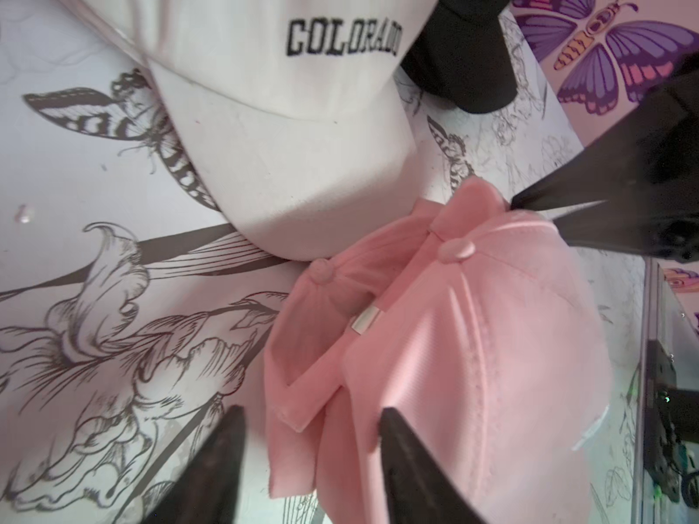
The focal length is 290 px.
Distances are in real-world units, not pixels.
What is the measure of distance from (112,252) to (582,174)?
0.250m

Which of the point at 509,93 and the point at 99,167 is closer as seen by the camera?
the point at 99,167

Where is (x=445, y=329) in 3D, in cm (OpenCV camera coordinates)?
(3.4, 2.3, 11.2)

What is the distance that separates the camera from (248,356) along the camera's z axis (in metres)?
0.151

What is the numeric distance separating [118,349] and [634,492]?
563 mm

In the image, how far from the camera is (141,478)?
4.54 inches

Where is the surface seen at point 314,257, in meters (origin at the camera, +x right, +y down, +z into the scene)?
(-0.023, -0.003, 0.185)

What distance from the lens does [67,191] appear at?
0.115m

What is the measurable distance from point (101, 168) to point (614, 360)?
1.958 feet

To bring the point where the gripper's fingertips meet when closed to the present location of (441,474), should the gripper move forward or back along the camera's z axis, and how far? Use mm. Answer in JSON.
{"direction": "back", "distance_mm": 24}

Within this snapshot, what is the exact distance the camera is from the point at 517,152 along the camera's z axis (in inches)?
15.85

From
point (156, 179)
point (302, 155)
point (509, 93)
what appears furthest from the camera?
point (509, 93)

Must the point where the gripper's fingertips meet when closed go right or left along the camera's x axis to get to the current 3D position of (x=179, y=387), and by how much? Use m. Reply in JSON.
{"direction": "left", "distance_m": 0.068}

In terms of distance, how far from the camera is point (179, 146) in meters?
0.149

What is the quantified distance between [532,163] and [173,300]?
1.497 ft

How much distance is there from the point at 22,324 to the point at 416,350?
0.494 ft

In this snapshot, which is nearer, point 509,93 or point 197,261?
point 197,261

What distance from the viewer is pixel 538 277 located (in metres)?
0.136

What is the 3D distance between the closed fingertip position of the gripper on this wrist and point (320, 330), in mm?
70

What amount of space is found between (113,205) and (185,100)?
0.198ft

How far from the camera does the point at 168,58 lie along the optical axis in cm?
12.3

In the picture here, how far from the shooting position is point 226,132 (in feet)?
0.496

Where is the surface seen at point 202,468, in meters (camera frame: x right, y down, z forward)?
(-0.033, 0.044, 0.063)

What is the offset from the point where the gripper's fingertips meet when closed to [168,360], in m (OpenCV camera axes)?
(-0.073, -0.006, 0.033)

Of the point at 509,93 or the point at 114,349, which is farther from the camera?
the point at 509,93

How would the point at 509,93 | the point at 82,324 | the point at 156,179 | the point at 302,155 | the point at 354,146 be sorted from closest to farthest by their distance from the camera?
the point at 82,324
the point at 156,179
the point at 302,155
the point at 354,146
the point at 509,93

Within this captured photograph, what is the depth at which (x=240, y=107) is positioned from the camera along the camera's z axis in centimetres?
15.6
